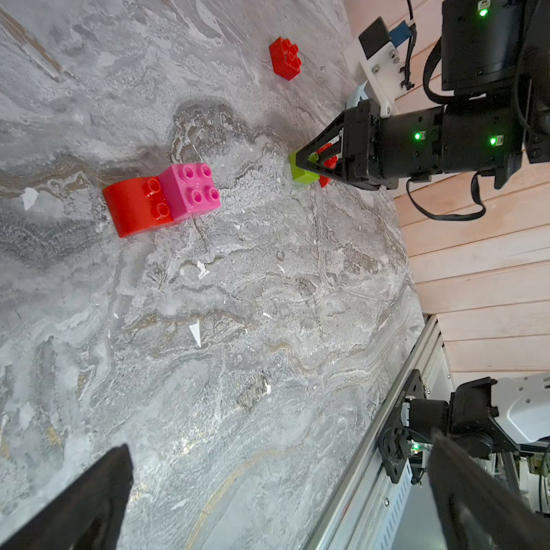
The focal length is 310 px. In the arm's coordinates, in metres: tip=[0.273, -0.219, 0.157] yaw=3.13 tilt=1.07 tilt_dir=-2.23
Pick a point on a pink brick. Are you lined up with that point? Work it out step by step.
Pink brick: at (189, 191)
Where the gripper would land if it went straight down: (108, 423)
Offset right in the picture ≈ 0.015 m
Offset up in the picture ≈ 0.137 m
Picture right, in the arm's axes = (cos(yaw), sin(yaw)) = (cos(3.13), sin(3.13)) = (-1.000, 0.012)
Picture up, in the arm's axes = (-sin(yaw), cos(yaw)) = (-0.012, -1.000)
Move = offset right * picture right + offset up * picture up = 0.015 * (-1.000, 0.012) + 0.137 * (-0.012, -1.000) = (-0.017, -0.137) m
Goal = tip + move = (0.273, -0.219) + (-0.017, -0.137) = (0.256, -0.356) m
Length of the move = sqrt((-0.017)^2 + (-0.137)^2) = 0.138 m
Lined up (within 0.02 m)? 0.138 >= 0.02, so no
